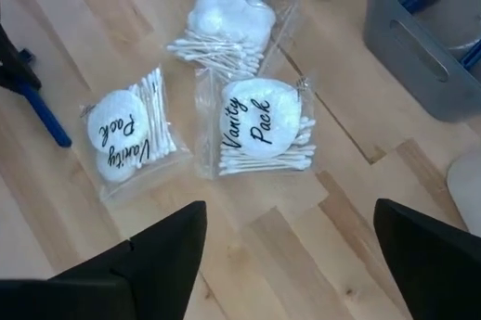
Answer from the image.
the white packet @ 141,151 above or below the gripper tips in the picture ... Above.
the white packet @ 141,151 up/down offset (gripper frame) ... Down 1.0 in.
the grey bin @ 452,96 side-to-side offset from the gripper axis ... Right 4.7 in.
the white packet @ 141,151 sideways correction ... Left 4.8 in.
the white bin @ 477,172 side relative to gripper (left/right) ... Right.
